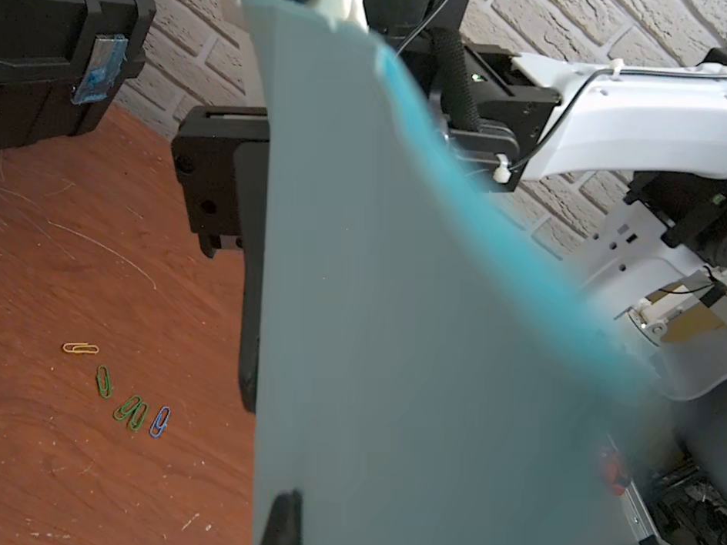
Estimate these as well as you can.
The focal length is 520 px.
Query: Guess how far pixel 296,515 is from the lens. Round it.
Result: It's about 8 centimetres away.
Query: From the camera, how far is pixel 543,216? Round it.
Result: Roughly 78 centimetres from the viewpoint.
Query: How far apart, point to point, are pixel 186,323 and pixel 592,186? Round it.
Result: My estimate is 58 centimetres.
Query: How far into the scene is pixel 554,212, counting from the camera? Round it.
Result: 78 centimetres or so.
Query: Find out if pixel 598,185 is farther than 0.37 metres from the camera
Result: Yes
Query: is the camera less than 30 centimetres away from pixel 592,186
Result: No
